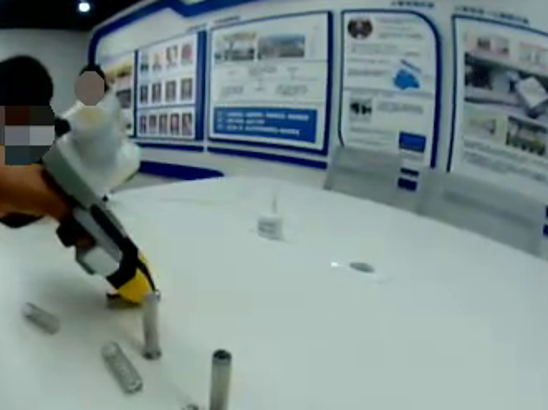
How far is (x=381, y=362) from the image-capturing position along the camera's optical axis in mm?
278

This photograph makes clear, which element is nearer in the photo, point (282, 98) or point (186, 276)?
point (186, 276)

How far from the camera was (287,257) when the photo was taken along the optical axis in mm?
512

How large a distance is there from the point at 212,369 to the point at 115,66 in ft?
14.75

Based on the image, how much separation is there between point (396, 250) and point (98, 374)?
1.766 feet

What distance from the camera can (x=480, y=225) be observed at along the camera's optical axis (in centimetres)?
92.1

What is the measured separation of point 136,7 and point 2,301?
418.4cm

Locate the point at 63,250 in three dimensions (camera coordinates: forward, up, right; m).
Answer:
(0.451, -0.059, -0.314)

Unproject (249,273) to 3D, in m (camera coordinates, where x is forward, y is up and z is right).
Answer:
(0.436, -0.087, -0.031)

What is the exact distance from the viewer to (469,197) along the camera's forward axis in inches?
37.29

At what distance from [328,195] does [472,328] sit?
2.475ft

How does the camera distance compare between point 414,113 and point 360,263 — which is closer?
point 360,263

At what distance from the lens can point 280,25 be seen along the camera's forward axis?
2.43 meters

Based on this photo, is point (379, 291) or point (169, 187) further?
point (169, 187)

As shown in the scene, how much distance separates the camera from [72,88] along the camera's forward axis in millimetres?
4117

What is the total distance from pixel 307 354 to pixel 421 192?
34.64 inches

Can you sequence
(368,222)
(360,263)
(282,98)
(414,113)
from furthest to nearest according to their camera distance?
(282,98), (414,113), (368,222), (360,263)

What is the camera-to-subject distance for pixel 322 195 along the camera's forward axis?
105.8cm

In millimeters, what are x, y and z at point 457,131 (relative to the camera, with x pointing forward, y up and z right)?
(1850, 481, 1106)

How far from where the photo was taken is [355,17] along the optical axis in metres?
2.09

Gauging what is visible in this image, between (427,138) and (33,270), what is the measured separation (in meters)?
2.10

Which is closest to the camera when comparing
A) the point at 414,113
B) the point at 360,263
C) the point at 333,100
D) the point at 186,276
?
the point at 186,276

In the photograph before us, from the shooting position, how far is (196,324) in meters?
0.30
